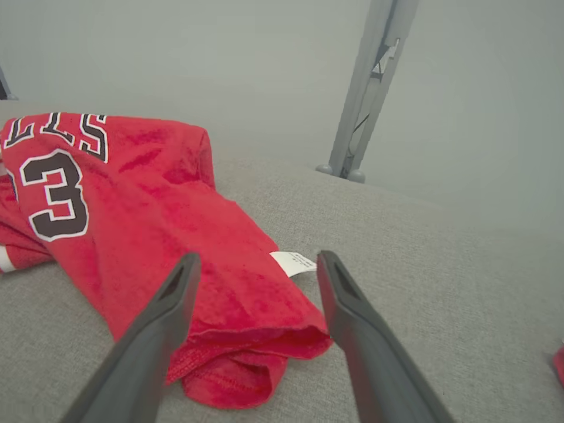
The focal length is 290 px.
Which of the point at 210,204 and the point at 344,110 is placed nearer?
the point at 210,204

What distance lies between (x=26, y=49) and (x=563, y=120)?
1.21 m

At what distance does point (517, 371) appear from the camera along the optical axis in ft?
0.66

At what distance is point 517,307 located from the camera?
251 mm

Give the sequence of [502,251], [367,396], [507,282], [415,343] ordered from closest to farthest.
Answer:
[367,396] → [415,343] → [507,282] → [502,251]

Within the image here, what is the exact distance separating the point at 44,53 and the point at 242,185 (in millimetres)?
790

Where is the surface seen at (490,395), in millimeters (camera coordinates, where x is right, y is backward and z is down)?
(133, -182, 116)

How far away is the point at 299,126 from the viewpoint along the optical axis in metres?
0.67

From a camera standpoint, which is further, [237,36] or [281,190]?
[237,36]

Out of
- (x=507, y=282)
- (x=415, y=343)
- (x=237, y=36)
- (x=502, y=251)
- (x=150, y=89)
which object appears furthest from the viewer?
(x=150, y=89)

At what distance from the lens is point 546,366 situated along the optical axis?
20.7 centimetres

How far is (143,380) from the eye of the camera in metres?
0.06

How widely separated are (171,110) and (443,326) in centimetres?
72.4

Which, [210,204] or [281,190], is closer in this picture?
[210,204]

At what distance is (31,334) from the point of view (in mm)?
163

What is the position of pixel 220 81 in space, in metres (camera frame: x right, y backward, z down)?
(-0.139, -0.654, -0.287)

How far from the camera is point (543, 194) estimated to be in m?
0.60

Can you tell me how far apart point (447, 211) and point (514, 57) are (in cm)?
33.2

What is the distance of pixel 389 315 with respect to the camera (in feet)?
0.71

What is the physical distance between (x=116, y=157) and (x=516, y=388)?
340 mm

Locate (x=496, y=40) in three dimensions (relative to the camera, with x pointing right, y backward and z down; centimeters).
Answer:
(34.3, -50.4, -27.4)

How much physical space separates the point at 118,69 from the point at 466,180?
83.0 cm

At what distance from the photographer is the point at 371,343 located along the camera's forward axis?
0.07 m
